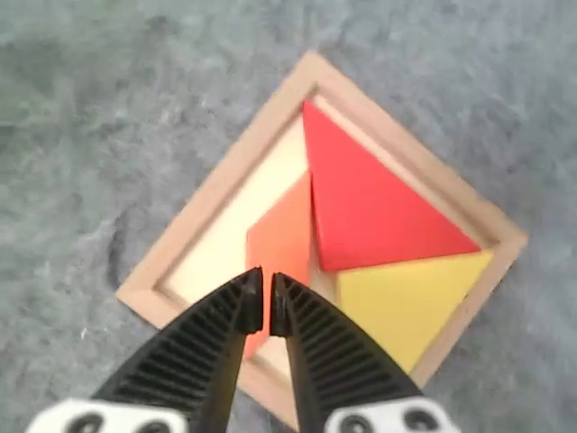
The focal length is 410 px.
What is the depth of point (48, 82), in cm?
16.2
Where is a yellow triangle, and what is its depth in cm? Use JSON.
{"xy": [403, 301], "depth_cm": 16.8}
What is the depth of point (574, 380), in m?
0.18
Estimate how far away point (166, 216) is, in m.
0.17
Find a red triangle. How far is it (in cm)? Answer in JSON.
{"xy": [373, 221], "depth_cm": 16.6}
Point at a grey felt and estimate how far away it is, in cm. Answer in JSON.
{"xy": [127, 95], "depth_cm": 16.5}
